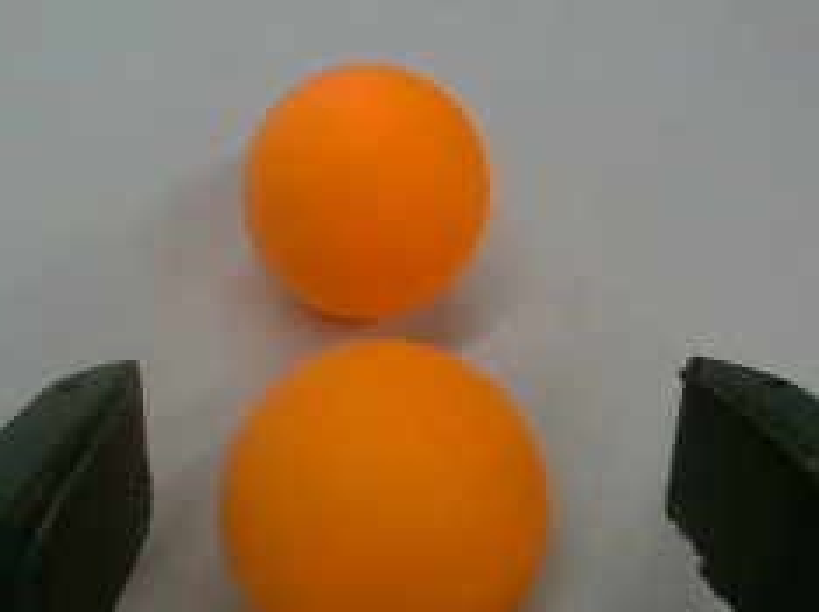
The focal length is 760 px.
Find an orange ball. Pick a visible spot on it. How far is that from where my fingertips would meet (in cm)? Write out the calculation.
Where the fingertips would meet: at (401, 410), depth ≈ 11.4 cm
Orange ball: at (383, 484), depth ≈ 8.0 cm
Forward = object depth − fingertip depth = 8.0 − 11.4 = -3.4 cm
Right of the fingertips ≈ -0.5 cm
Down from the fingertips ≈ 0.5 cm
Total distance = √(forward² + right² + down²) = √((-3.4)² + (-0.5)² + 0.5²) = 3.5 cm
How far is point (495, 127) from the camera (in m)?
0.17
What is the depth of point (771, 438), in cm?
7.6
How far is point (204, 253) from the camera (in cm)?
14.2
